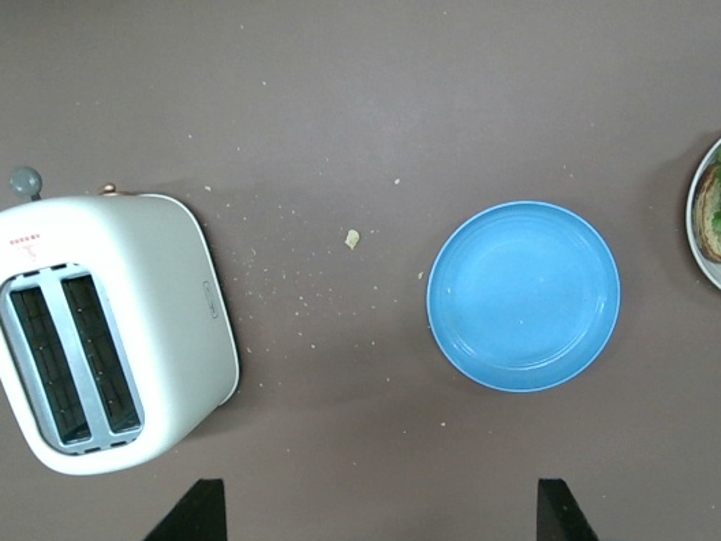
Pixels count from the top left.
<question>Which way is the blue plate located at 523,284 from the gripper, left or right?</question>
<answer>My answer: right.</answer>
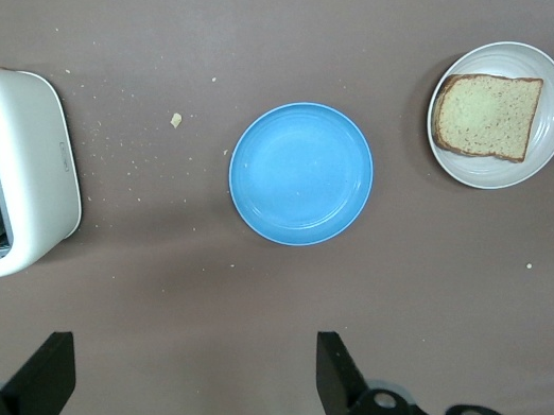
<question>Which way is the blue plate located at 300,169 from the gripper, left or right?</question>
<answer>My answer: right.</answer>
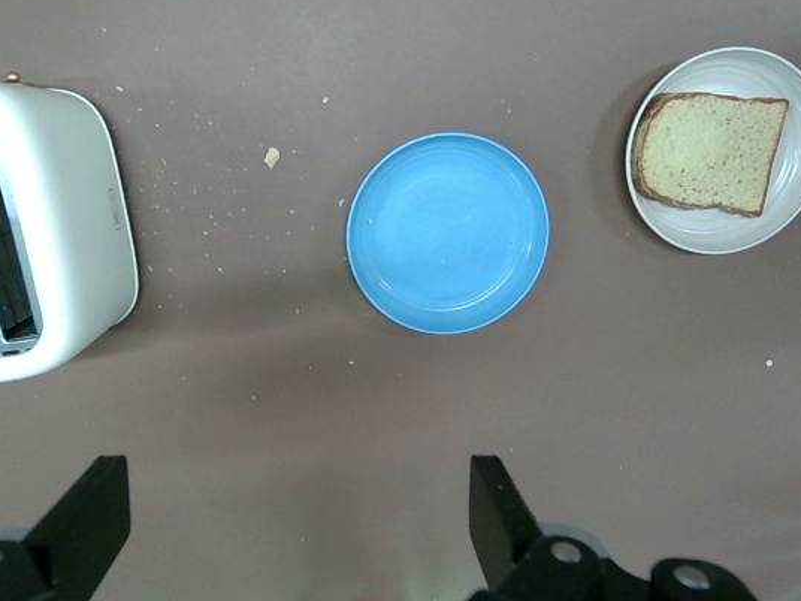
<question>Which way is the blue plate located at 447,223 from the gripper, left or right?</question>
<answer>My answer: right.</answer>
